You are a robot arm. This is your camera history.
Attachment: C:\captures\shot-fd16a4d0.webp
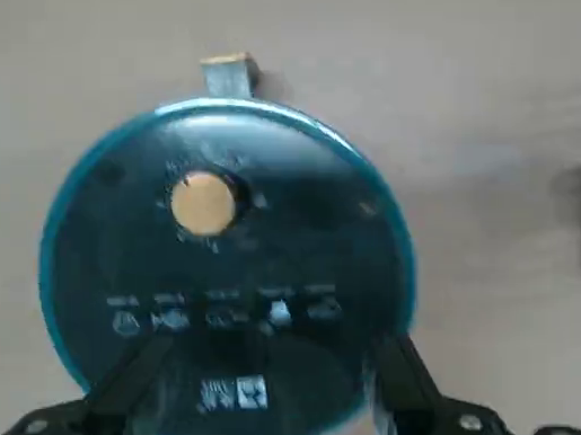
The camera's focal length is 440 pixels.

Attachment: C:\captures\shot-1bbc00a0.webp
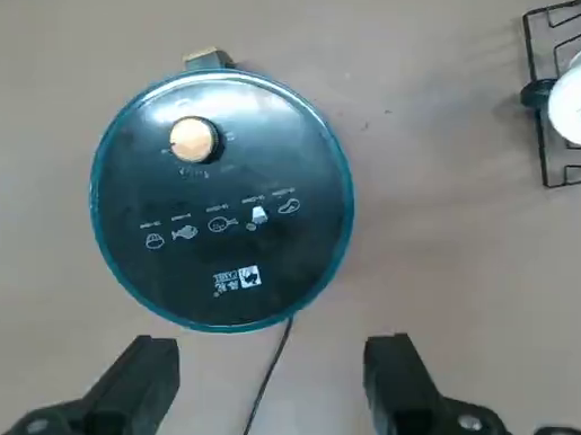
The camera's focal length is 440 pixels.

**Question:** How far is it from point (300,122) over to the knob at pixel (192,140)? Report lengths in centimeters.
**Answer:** 8.1

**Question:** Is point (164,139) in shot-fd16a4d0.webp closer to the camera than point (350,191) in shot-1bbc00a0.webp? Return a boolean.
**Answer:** True

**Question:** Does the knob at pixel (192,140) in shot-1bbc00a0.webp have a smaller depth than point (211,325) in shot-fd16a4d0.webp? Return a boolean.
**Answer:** False

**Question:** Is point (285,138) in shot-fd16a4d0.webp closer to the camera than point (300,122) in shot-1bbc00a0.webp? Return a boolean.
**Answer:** True

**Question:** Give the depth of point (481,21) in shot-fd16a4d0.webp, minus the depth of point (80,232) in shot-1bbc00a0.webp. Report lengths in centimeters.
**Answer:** -18.4

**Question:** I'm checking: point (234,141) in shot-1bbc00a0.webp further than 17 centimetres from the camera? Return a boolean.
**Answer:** True

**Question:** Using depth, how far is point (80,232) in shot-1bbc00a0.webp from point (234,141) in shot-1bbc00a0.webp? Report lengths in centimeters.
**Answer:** 40.5

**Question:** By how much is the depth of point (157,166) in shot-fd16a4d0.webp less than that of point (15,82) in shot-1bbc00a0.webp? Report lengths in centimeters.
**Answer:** 37.3

